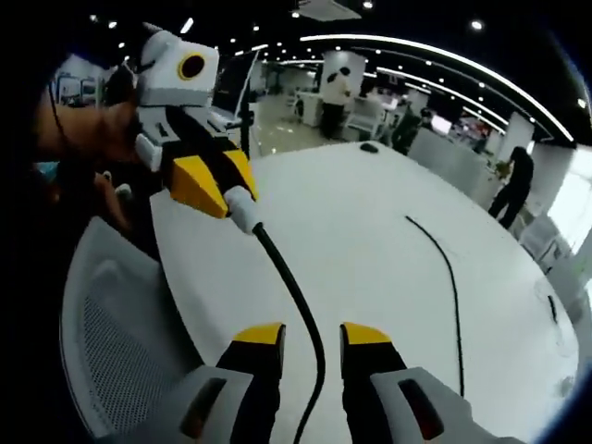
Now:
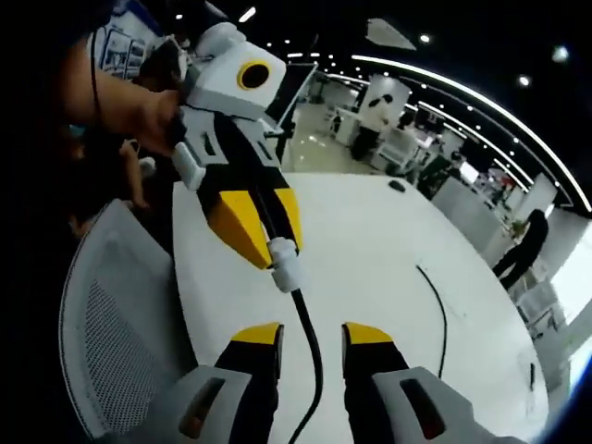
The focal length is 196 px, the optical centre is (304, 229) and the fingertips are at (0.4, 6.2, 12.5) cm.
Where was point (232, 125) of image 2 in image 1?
[181, 112]
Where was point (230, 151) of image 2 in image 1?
[182, 131]
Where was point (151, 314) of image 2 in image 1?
[148, 321]
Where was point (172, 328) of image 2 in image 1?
[171, 331]
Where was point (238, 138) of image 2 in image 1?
[187, 120]
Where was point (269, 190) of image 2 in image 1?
[219, 153]
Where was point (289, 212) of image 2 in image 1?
[239, 166]
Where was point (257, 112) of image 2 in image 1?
[202, 98]
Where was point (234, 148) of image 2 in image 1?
[185, 128]
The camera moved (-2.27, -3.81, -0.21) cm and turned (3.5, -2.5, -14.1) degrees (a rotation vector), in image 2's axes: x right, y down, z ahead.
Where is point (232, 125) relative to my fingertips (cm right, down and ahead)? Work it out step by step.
In image 1: (181, 112)
Lens distortion: too large to triangulate
Depth by eye ≈ 13.2 cm
Right of the camera ≈ -5.7 cm
Down from the camera ≈ -8.3 cm
Offset = (right, down, depth) - fingertips = (-5.7, -8.3, 13.2) - (0.4, 6.2, 12.5) = (-6.1, -14.5, 0.7) cm
Between the fingers? no
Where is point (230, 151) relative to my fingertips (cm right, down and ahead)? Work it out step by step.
In image 1: (182, 131)
Lens distortion: too large to triangulate
Depth by eye ≈ 13.2 cm
Right of the camera ≈ -5.6 cm
Down from the camera ≈ -5.9 cm
Offset = (right, down, depth) - fingertips = (-5.6, -5.9, 13.2) - (0.4, 6.2, 12.5) = (-6.0, -12.1, 0.7) cm
Between the fingers? no
